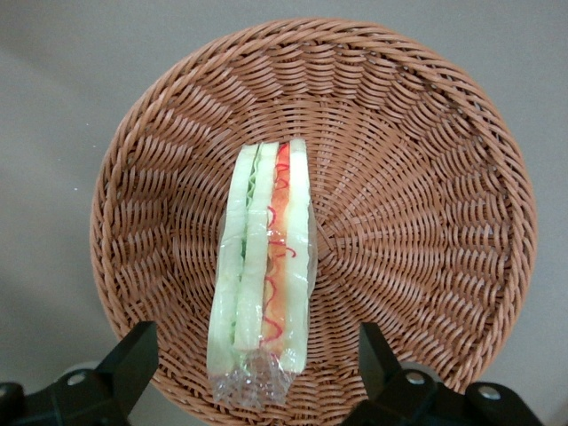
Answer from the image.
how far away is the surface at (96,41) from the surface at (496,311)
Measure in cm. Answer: 34.8
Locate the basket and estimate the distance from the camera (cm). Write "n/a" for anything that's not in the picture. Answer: (426,223), 26.0 cm
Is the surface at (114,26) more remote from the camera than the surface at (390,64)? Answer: yes
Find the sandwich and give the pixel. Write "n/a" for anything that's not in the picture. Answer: (267,257)
